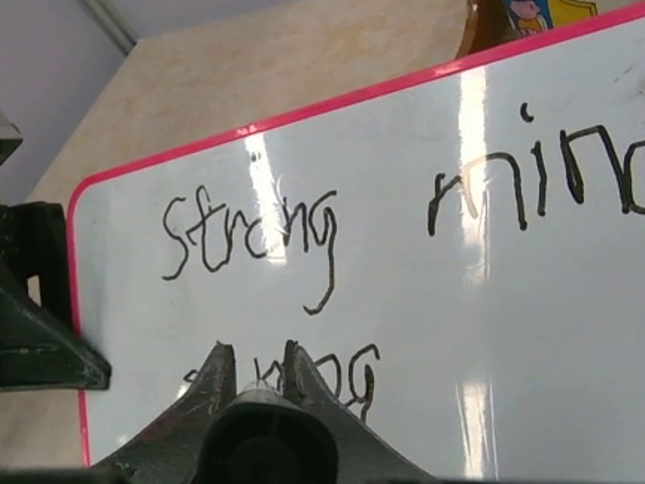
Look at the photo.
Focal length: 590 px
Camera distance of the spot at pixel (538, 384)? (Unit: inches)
The camera is 8.1 in from the spot at pixel (538, 384).
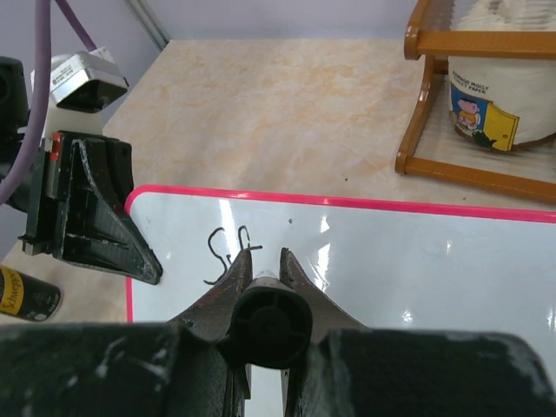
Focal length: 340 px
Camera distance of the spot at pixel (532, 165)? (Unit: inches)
The camera is 14.7 in from the spot at pixel (532, 165).
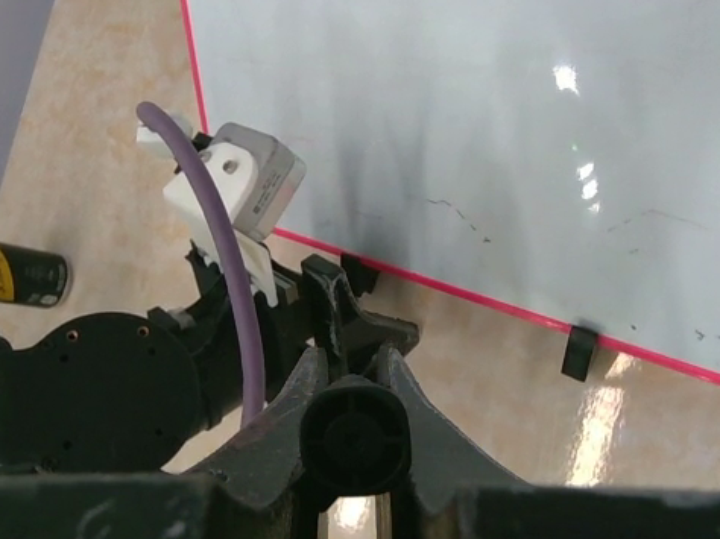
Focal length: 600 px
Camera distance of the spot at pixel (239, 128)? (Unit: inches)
The camera is 10.1 in from the spot at pixel (239, 128).
